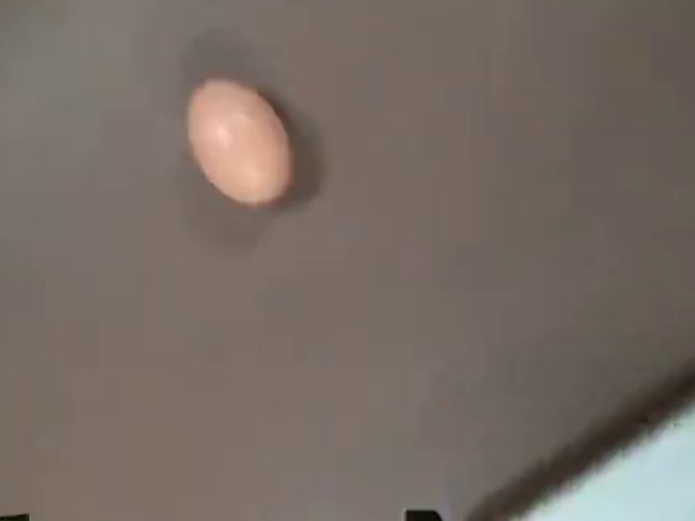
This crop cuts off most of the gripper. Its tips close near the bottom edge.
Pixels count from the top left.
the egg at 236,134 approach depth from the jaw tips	12.6 cm
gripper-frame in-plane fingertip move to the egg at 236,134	0.2 cm left; 11.0 cm up
